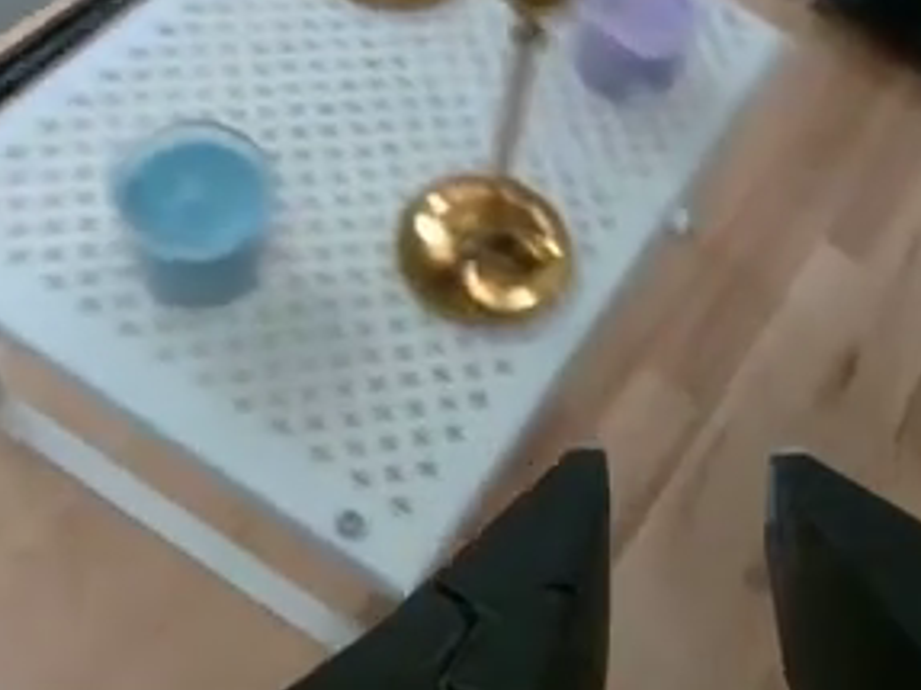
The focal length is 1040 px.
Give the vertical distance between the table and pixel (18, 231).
around 153mm
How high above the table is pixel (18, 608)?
around 0mm
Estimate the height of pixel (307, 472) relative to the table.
around 155mm
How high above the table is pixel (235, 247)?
around 187mm
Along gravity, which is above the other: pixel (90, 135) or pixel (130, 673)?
pixel (90, 135)
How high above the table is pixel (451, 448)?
around 155mm
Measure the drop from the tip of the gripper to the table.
around 393mm
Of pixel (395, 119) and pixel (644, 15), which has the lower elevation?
pixel (395, 119)
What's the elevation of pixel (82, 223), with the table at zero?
around 153mm
